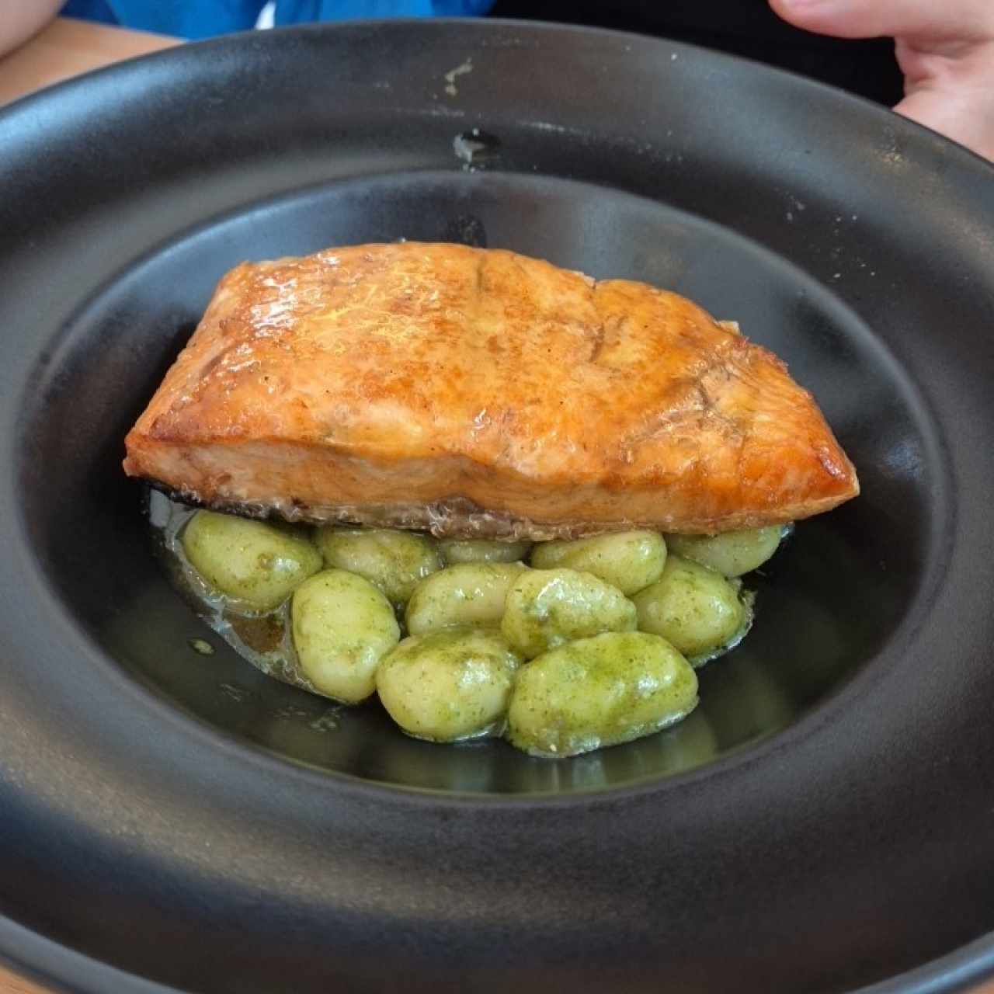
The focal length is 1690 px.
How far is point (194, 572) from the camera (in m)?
0.342
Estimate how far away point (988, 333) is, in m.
0.353
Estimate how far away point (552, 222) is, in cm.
39.5
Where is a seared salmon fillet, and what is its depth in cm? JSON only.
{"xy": [482, 401], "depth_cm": 32.6}
